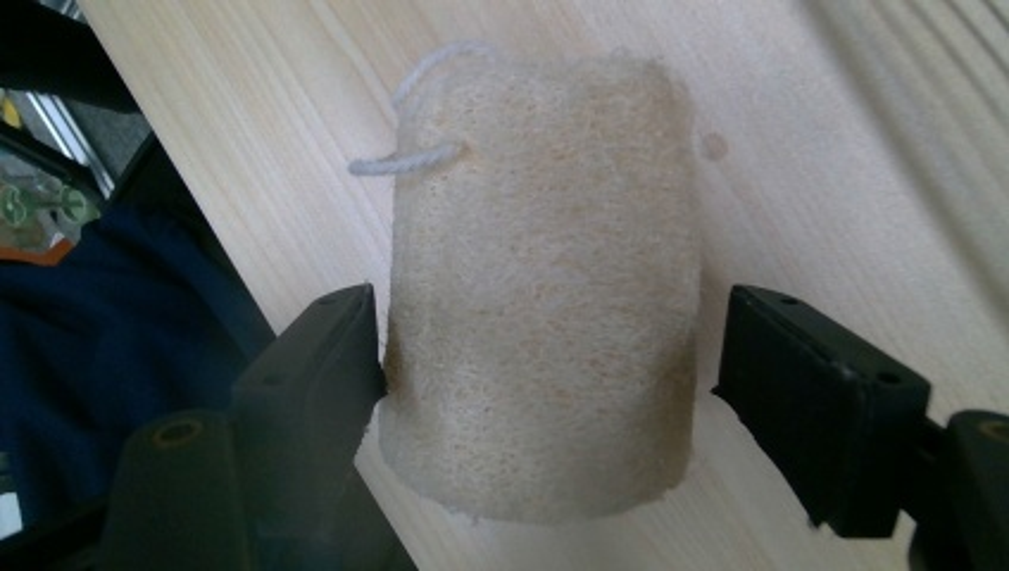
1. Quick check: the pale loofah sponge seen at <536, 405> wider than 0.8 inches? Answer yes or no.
Yes
